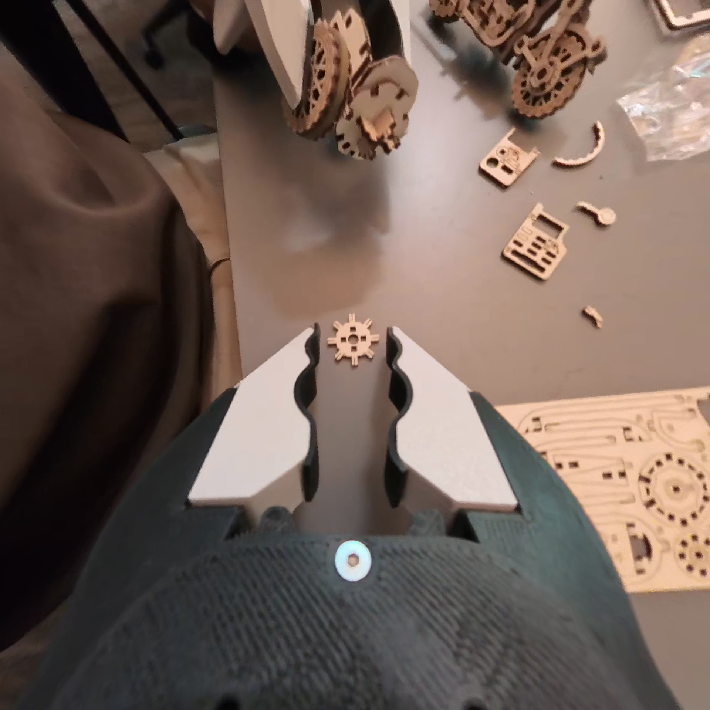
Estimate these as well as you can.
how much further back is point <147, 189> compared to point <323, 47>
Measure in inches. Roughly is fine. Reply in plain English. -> Something like 3 inches.
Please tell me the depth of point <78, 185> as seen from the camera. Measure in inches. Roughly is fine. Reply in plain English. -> Close to 6 inches.
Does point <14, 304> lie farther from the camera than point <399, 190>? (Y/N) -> N.
